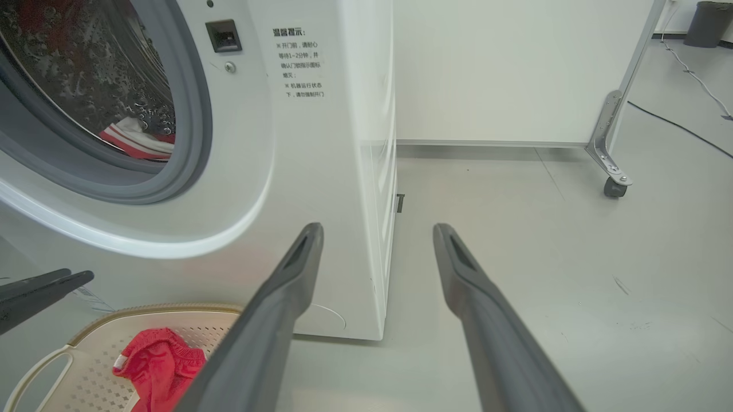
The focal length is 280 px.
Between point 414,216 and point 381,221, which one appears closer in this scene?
point 381,221

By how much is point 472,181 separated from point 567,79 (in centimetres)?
33.0

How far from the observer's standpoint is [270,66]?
0.607ft

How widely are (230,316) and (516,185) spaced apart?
73.5 cm

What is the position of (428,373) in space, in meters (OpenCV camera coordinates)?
(0.093, 0.248, 0.413)

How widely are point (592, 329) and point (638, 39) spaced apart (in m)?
0.64

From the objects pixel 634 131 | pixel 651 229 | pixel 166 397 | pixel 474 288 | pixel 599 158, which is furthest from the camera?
pixel 634 131

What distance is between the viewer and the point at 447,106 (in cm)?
75.8

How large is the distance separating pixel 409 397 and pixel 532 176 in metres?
0.67

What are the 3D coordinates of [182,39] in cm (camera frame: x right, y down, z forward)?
(-13.1, -11.9, 19.7)

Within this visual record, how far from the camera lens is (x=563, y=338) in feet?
1.45

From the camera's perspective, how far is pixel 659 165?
787mm

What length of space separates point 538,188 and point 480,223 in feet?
0.75

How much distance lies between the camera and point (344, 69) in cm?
18.3

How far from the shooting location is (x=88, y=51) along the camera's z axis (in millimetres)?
437

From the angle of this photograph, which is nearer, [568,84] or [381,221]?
[381,221]

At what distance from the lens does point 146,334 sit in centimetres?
37.6

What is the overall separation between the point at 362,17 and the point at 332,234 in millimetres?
188

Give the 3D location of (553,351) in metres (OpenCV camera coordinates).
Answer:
(0.290, 0.226, 0.426)

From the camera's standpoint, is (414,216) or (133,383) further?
(414,216)

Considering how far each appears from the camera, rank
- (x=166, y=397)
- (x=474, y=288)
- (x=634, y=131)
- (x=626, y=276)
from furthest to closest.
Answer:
1. (x=634, y=131)
2. (x=626, y=276)
3. (x=166, y=397)
4. (x=474, y=288)

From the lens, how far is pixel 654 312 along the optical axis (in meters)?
0.46

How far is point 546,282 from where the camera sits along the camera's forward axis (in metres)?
0.52
